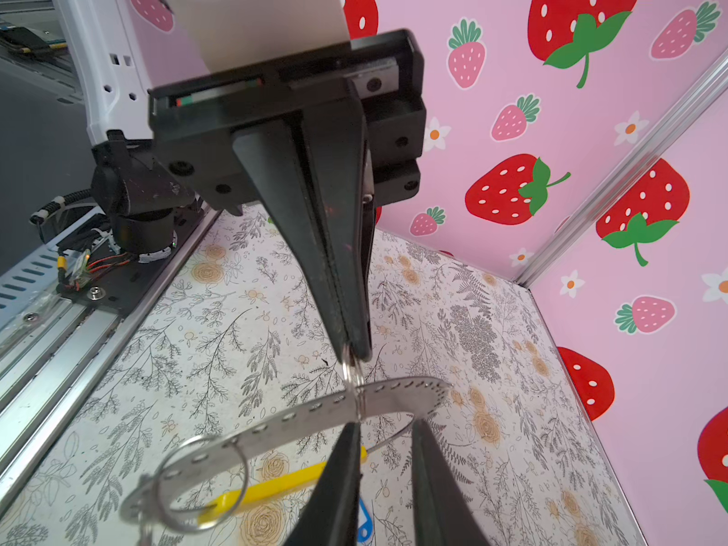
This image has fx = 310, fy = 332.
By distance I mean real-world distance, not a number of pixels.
How far is it from the spot at pixel (362,386) over to the spot at pixel (576,433)?
Best guess: 58.7 cm.
From this vantage point, how far off is the spot at pixel (688,113)?
Looks like 52.8 cm.
Next, the distance between the spot at pixel (688,113) and the spot at pixel (519,319).
About 48.2 cm apart.
How much farther from the viewer is the spot at pixel (576,433) than the spot at pixel (362,386)?
Around 40.0 cm deeper.
From the camera, how far is the spot at pixel (68,192)?
That's 43.8 cm.
